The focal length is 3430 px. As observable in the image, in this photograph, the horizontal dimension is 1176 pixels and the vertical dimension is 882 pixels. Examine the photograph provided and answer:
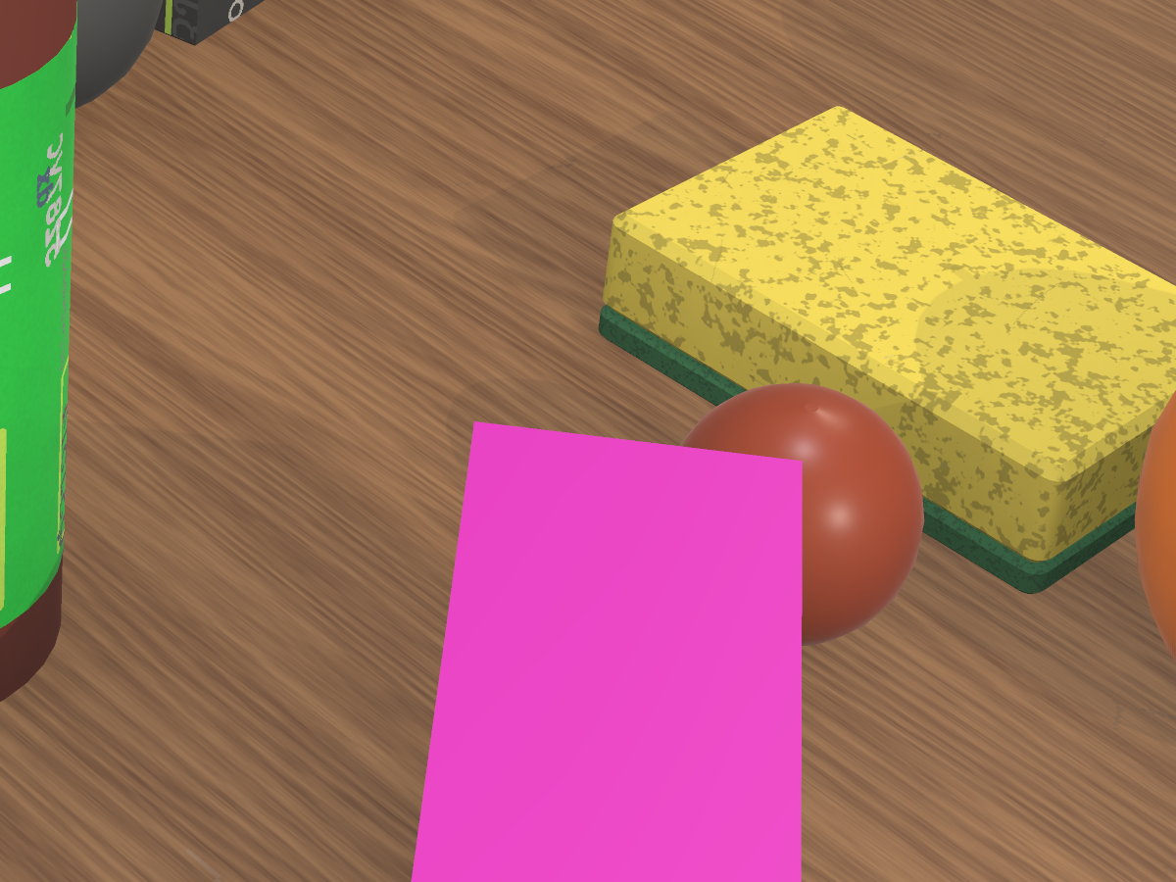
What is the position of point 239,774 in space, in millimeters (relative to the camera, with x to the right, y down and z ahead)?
(-53, 51, 526)

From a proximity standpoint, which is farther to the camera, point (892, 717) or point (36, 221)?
point (892, 717)

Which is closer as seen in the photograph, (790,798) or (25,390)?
(790,798)

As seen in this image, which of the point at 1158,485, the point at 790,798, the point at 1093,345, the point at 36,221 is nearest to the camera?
the point at 790,798

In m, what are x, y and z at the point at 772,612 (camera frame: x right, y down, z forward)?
(0.025, 0.023, 0.466)

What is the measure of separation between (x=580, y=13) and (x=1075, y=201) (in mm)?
116

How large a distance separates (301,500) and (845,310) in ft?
0.330

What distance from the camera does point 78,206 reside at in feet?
2.129

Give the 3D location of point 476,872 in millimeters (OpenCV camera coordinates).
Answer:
(-14, 53, 419)

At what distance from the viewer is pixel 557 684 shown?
44.9cm

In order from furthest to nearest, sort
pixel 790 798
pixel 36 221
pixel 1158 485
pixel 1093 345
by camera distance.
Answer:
pixel 1093 345 → pixel 1158 485 → pixel 36 221 → pixel 790 798

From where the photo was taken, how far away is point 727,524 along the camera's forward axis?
1.578 ft

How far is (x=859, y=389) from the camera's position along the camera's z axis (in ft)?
1.938

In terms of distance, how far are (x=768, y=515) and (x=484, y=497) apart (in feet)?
0.132

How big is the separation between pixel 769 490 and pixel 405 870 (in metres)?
0.082

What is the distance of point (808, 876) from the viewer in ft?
1.710

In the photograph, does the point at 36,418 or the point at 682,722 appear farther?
the point at 36,418

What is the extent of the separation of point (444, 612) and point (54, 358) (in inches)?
3.45

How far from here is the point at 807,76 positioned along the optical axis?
71.9 cm

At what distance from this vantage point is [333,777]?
527 millimetres

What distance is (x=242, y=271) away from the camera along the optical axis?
0.637m

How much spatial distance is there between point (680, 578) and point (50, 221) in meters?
0.105

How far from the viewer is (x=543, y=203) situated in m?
0.668
